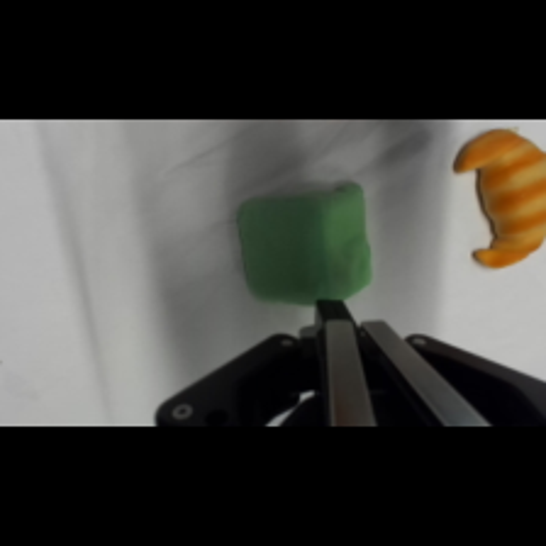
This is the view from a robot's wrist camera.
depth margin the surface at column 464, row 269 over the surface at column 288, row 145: 1.5 in.
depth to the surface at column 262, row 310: 9.8 in.
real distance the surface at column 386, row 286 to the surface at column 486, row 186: 4.3 in.
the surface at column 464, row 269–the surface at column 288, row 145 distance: 7.3 in.
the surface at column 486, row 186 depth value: 9.3 in.
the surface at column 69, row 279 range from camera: 8.9 in.
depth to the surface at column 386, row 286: 10.1 in.
